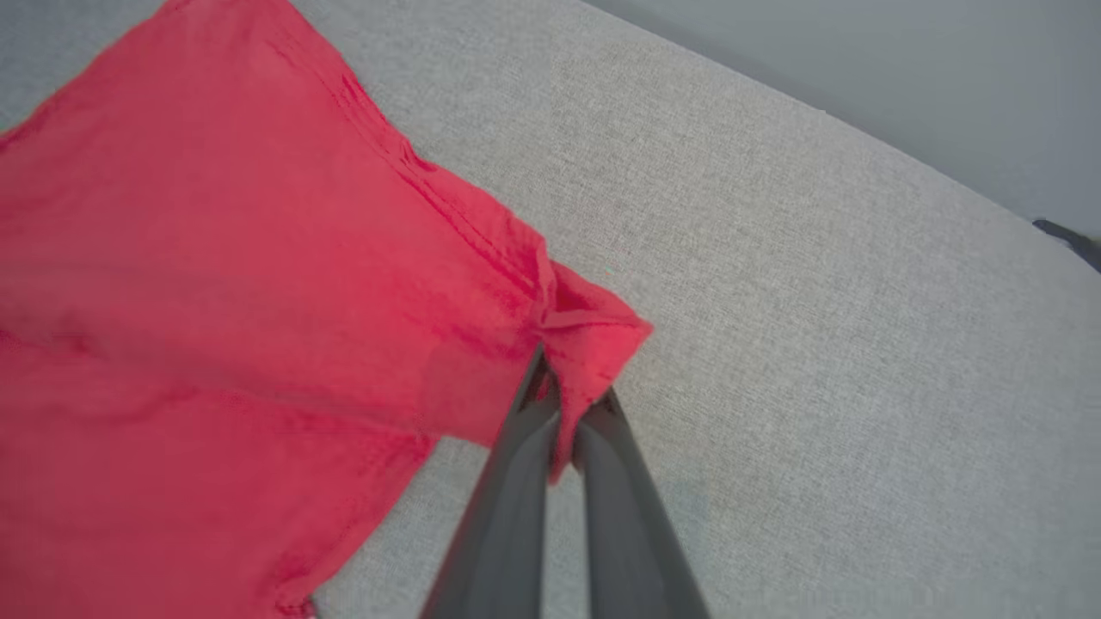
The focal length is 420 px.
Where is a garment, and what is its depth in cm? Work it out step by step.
Location: (285, 303)
Endpoints: (325, 41), (325, 578)
Size in the image = 578 - 41 = 537 px
Physical size ≈ 26.8 cm
Distance = focal length * physical size / size in the image = 420 * 26.8 / 537 = 21.0 cm
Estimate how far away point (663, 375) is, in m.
0.208
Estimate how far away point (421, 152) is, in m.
0.219
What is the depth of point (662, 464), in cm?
20.1
